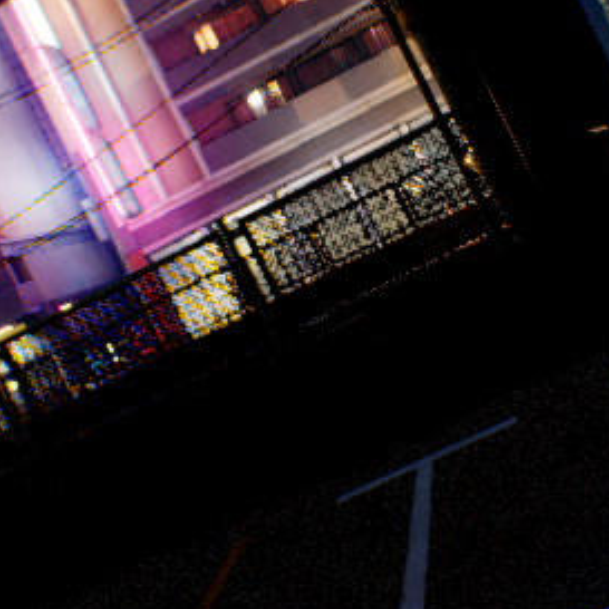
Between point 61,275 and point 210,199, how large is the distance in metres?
8.36

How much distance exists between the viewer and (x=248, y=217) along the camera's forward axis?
20.5 ft

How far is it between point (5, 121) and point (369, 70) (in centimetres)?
1743

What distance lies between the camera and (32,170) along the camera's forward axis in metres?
33.4

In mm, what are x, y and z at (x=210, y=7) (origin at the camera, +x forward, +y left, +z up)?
(26286, 3485, 11367)

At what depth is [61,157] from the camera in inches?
1190

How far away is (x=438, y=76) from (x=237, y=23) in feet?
56.0

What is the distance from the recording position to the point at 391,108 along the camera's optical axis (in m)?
25.8

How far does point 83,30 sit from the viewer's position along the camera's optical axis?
27370 mm

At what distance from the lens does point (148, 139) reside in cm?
2795

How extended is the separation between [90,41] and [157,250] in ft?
27.8

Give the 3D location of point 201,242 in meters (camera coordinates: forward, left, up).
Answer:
(6.38, 0.87, 0.60)

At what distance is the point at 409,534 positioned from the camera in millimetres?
4227

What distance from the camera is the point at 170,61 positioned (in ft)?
92.9

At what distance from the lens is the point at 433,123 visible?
5767 millimetres

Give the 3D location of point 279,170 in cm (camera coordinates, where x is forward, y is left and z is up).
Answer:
(2717, 85, 531)
